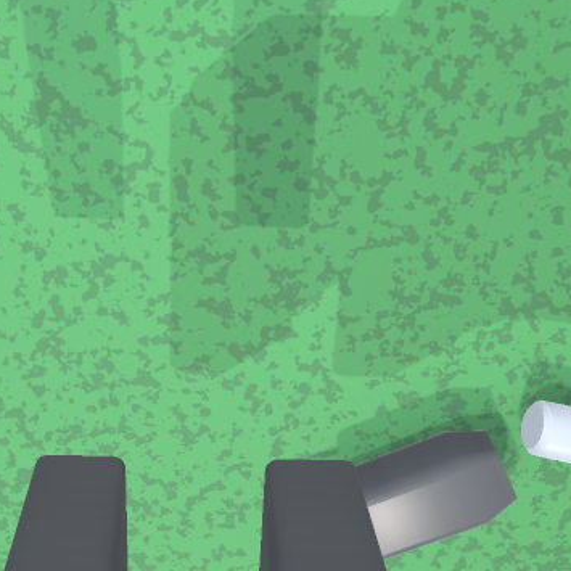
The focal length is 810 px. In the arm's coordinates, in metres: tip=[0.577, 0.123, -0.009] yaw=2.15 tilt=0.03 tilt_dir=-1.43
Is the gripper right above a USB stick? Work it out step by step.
USB stick: pixel (435, 489)
Where the gripper would land: (201, 370)
Offset right in the image ≈ 0.039 m
Offset up in the image ≈ -0.015 m
Image right, in the arm's axes = (cos(yaw), sin(yaw)) = (cos(2.15), sin(2.15)) = (-0.547, 0.837)
Image up, in the arm's axes = (-sin(yaw), cos(yaw)) = (-0.837, -0.547)
Move = offset right · image right + offset up · image up = 0.039 · (-0.547, 0.837) + (-0.015) · (-0.837, -0.547) = (-0.009, 0.041) m
Goal = tip + move = (0.577, 0.123) + (-0.009, 0.041) = (0.568, 0.164) m
Distance to move = √((-0.009)² + 0.041²) = 0.042 m
Lined up (within 0.02 m)? 0.042 ≥ 0.02, so no
